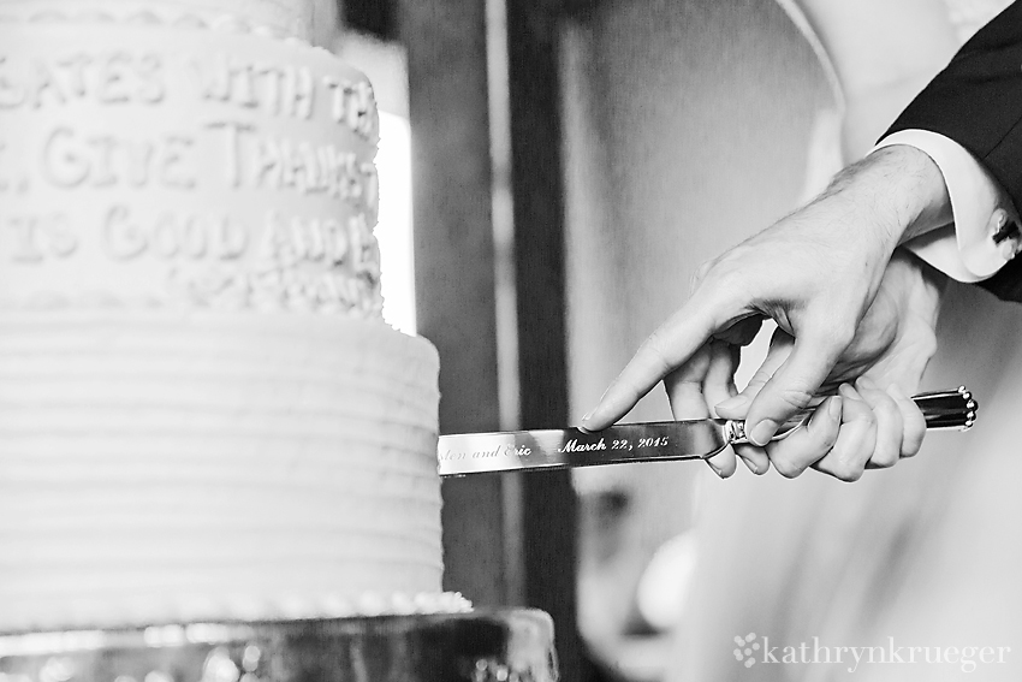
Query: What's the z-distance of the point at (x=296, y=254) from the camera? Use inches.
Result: 35.4 in
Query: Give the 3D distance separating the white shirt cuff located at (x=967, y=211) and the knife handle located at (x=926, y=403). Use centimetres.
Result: 12.4 cm
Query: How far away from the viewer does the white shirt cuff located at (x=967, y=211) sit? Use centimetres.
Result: 117.8 cm
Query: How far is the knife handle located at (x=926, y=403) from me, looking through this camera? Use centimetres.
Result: 115.7 cm
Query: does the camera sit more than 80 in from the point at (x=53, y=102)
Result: No
